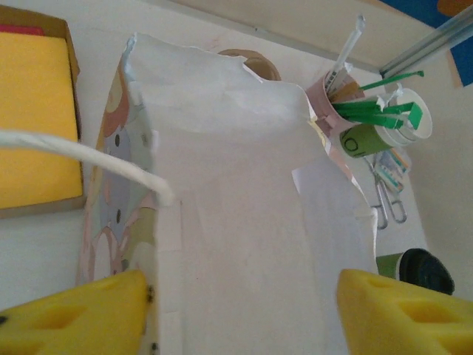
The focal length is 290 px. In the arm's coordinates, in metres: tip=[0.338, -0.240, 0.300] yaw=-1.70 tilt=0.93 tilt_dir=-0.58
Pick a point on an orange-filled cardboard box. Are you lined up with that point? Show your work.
Orange-filled cardboard box: pixel (46, 177)
Where the gripper would land, going straight down: (116, 287)
Gap right in the picture ~ -0.087 m
Gap up in the picture ~ 0.108 m
Picture right, in the arm's axes = (cos(yaw), sin(yaw)) = (cos(-1.70), sin(-1.70)) = (-0.129, -0.992)
Picture up, in the arm's axes = (-sin(yaw), cos(yaw)) = (0.992, -0.129)
Move = gap right * picture right + gap up * picture up = -0.087 * (-0.129, -0.992) + 0.108 * (0.992, -0.129) = (0.118, 0.072) m
New position = tip + move = (0.338, -0.240) + (0.118, 0.072) = (0.456, -0.168) m
Distance to move = sqrt(0.118**2 + 0.072**2) = 0.138 m
Lined up (within 0.02 m)? 0.138 >= 0.02, so no
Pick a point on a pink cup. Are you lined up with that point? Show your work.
Pink cup: pixel (330, 122)
Where the gripper would land, going straight down: (116, 287)
Gap right in the picture ~ 0.249 m
Gap up in the picture ~ 0.223 m
Picture right, in the arm's axes = (cos(yaw), sin(yaw)) = (cos(-1.70), sin(-1.70)) = (-0.129, -0.992)
Picture up, in the arm's axes = (-sin(yaw), cos(yaw)) = (0.992, -0.129)
Move = gap right * picture right + gap up * picture up = 0.249 * (-0.129, -0.992) + 0.223 * (0.992, -0.129) = (0.189, -0.276) m
New position = tip + move = (0.338, -0.240) + (0.189, -0.276) = (0.527, -0.516) m
Distance to move = sqrt(0.189**2 + (-0.276)**2) = 0.335 m
Lined up (within 0.02 m)? 0.335 >= 0.02, so no
